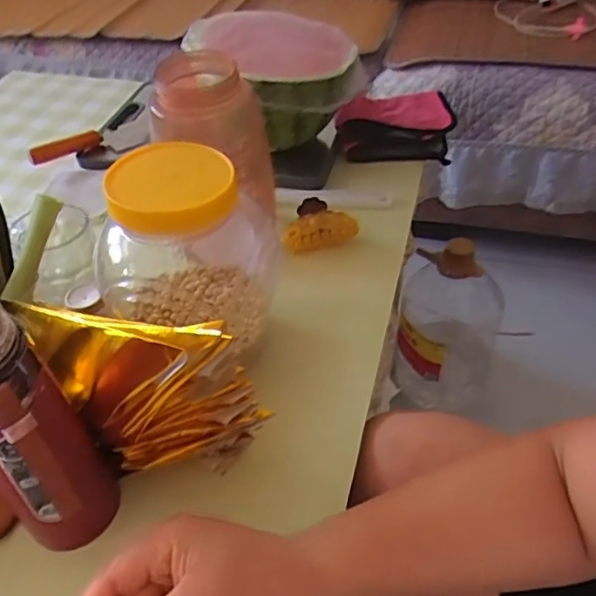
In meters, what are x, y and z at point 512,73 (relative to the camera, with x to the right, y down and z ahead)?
(0.406, -0.424, 1.103)

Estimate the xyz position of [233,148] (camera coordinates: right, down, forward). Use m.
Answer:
(-0.060, -0.139, 0.543)

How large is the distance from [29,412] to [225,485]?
0.186 meters

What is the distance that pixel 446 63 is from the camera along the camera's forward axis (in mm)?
1134

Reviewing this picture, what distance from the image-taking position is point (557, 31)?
121.4cm

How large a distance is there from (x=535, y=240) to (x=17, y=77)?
44.00 inches

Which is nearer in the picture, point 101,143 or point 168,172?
point 168,172

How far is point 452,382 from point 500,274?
0.369 m

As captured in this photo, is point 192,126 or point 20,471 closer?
point 20,471

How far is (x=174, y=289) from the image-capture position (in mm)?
532

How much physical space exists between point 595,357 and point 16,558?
3.688 ft

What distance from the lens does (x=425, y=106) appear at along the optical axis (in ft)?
2.775

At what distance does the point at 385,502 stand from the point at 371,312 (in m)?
0.256

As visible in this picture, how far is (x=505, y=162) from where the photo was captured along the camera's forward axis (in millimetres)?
1169

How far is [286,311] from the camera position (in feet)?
1.909

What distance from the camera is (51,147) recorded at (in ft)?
2.527

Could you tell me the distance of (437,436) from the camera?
1.540 ft

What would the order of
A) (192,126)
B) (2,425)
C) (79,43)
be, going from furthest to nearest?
(79,43), (192,126), (2,425)

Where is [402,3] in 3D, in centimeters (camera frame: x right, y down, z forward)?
(25.6, -72.2, 143.3)

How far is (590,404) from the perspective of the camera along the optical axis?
1.175 m

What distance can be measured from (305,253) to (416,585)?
0.362 meters

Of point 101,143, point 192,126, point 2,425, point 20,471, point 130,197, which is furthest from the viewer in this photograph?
point 101,143

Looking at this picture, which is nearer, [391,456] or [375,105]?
[391,456]
